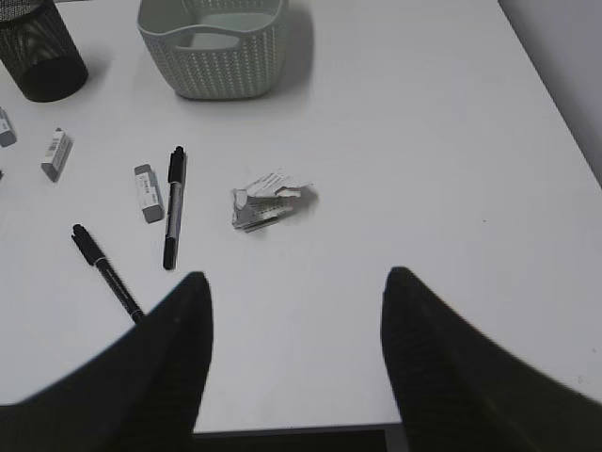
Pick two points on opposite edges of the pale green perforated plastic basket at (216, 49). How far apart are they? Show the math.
True span ≈ 13.6 cm
Opposite edges: (149, 49), (284, 49)
Apparent span = 284 − 149 = 135 px
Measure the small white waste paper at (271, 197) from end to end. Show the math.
True span ≈ 7.3 cm
Opposite edges: (233, 215), (306, 182)
Apparent span = √((306 − 233)² + (215 − 182)²) = 80 px
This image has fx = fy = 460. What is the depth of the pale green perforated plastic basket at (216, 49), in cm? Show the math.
Distance from the camera = focal length × true span / apparent span = 460 × 13.6 / 135 = 46.3 cm
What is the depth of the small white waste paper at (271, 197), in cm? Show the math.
Distance from the camera = focal length × true span / apparent span = 460 × 7.3 / 80 = 42.0 cm
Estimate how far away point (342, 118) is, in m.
0.49
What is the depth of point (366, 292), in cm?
36.4
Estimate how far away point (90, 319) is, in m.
0.36
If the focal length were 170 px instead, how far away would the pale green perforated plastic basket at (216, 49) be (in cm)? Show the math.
Distance from the camera = focal length × true span / apparent span = 170 × 13.6 / 135 = 17.1 cm
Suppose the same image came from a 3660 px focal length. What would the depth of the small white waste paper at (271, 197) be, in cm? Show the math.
Distance from the camera = focal length × true span / apparent span = 3660 × 7.3 / 80 = 334.0 cm
